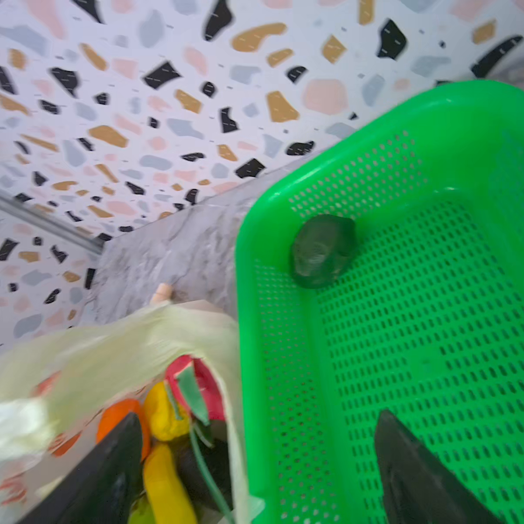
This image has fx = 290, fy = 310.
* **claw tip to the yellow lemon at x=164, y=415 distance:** 295 mm
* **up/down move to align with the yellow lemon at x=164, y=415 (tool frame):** down: 217 mm
